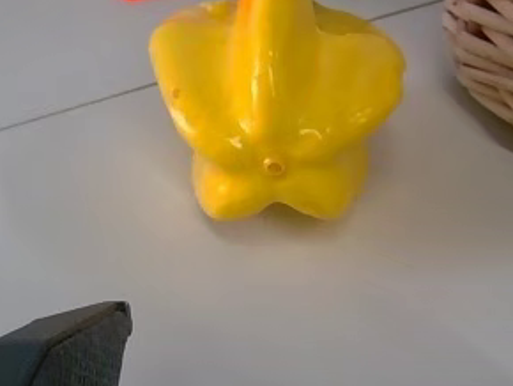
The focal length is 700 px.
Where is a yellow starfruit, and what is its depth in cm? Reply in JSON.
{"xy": [278, 84], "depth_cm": 17.3}
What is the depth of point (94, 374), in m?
0.089
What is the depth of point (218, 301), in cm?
17.7
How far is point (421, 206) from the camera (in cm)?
20.5
